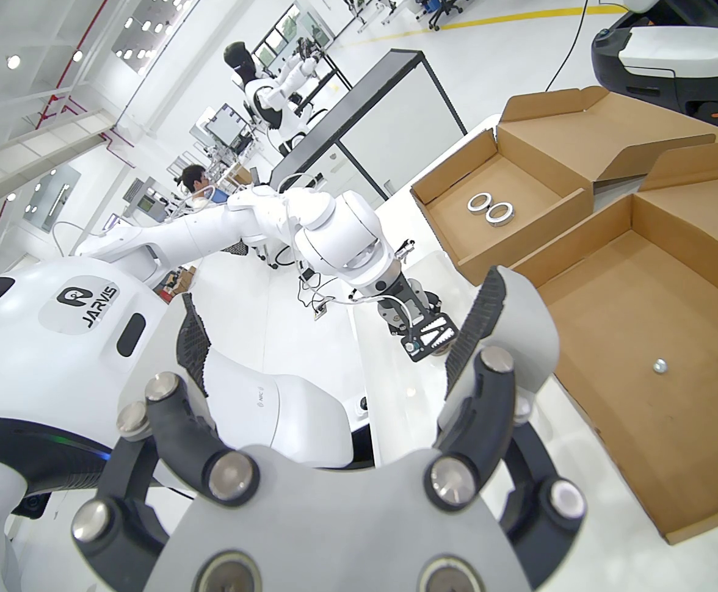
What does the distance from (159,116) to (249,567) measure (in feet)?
22.146

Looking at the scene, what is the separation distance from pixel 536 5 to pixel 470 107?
135.6 cm

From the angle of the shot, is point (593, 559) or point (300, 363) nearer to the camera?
point (593, 559)

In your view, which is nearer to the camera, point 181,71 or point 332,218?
point 332,218

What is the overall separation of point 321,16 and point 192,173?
150.14 inches

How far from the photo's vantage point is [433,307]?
0.453m

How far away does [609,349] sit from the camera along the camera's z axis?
0.357 metres

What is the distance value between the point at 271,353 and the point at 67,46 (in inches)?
235.74

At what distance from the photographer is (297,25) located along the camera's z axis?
4111mm

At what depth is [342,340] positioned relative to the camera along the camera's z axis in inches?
76.02

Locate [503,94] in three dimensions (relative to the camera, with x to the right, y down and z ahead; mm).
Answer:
(1074, -1506, 2078)

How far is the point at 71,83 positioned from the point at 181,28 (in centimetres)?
222.0

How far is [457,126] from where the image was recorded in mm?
987

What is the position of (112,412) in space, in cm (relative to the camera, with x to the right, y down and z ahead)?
(-27.2, 12.8, 30.8)

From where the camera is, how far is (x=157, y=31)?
4.118m

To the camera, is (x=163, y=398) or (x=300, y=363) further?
(x=300, y=363)

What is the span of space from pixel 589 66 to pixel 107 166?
23.141ft

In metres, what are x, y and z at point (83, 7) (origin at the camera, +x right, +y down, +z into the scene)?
(-4.122, -4.333, 3.512)

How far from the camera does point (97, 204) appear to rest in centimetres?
499.0

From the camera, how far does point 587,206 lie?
0.437 m

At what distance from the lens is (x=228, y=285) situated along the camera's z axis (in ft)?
13.599

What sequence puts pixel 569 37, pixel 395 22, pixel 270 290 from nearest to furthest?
pixel 569 37 < pixel 270 290 < pixel 395 22

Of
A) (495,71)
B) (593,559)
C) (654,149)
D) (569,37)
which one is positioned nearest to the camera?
(593,559)
